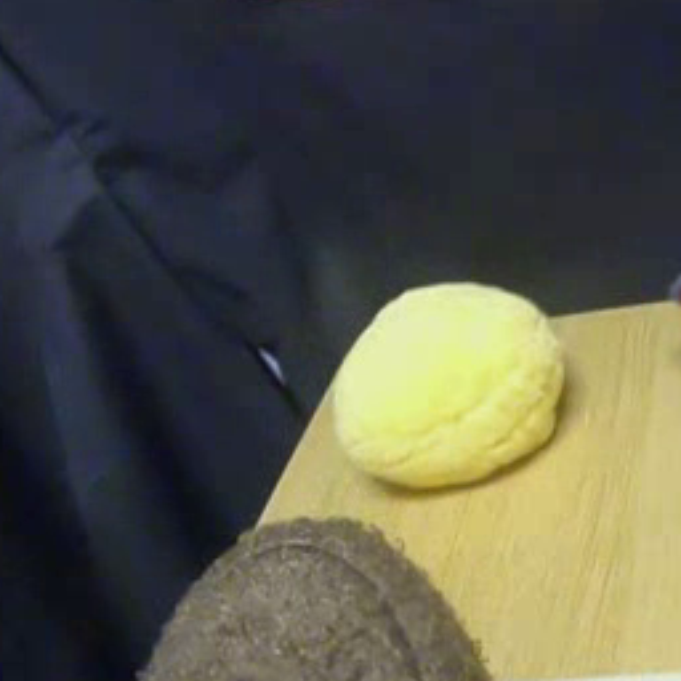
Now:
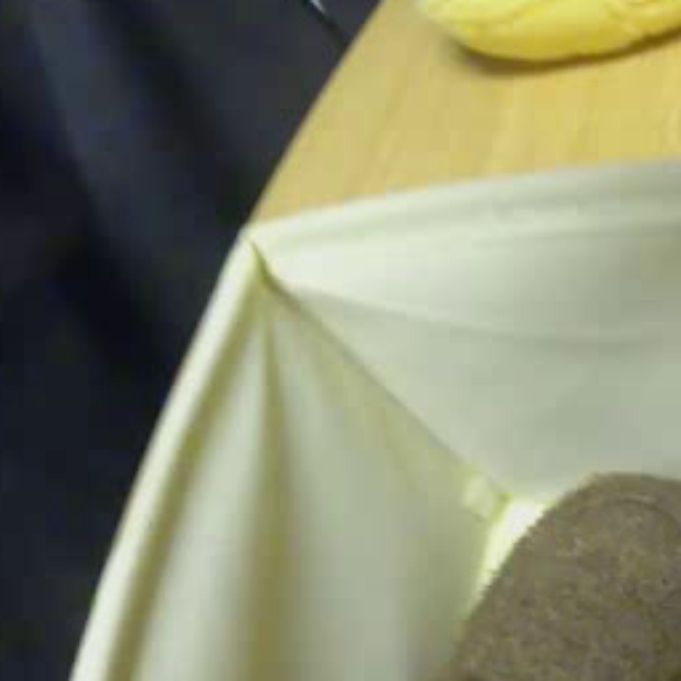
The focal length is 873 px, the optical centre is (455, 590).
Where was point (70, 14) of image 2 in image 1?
[77, 372]
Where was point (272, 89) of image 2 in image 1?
[237, 449]
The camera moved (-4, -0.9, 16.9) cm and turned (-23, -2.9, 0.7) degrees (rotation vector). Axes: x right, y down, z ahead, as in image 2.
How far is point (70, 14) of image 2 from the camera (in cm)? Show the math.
Match in image 1: (77, 372)
Lens distortion: too large to triangulate
Depth ≈ 57.0 cm
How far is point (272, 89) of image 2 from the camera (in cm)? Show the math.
Match in image 1: (237, 449)
Lens distortion: too large to triangulate
Depth ≈ 78.2 cm
